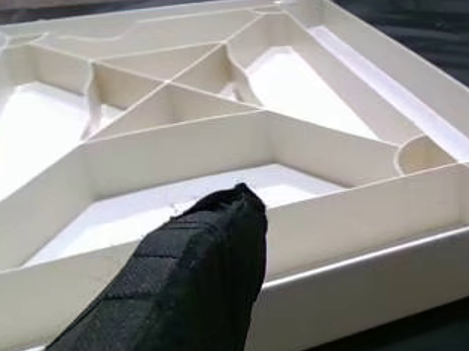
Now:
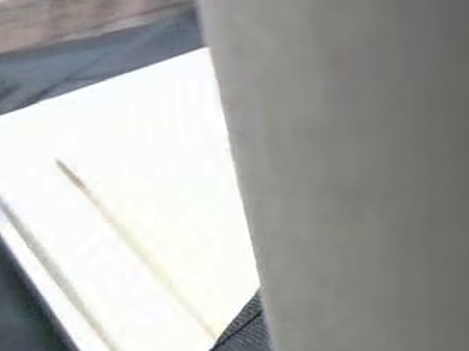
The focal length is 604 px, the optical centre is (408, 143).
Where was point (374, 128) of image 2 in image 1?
out of view
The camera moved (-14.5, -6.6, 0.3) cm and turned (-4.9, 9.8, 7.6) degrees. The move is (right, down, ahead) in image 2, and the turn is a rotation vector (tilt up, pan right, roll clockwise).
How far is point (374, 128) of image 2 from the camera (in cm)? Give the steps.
In image 1: out of view, so can't triangulate
Depth by eye ~ 4.7 cm
